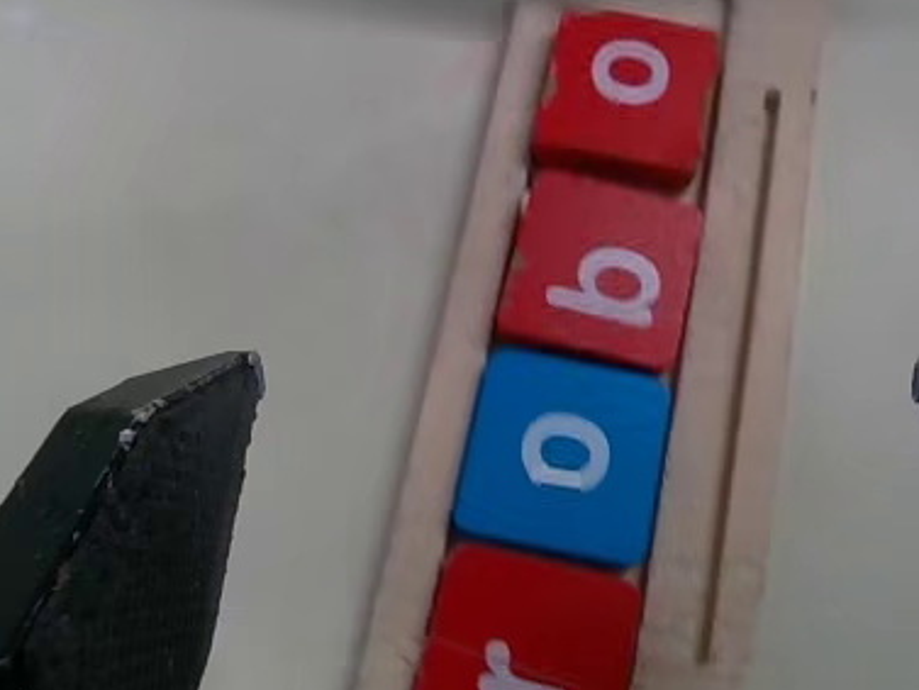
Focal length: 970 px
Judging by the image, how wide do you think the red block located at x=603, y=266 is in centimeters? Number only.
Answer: 3.0
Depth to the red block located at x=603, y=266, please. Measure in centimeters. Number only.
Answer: 16.5
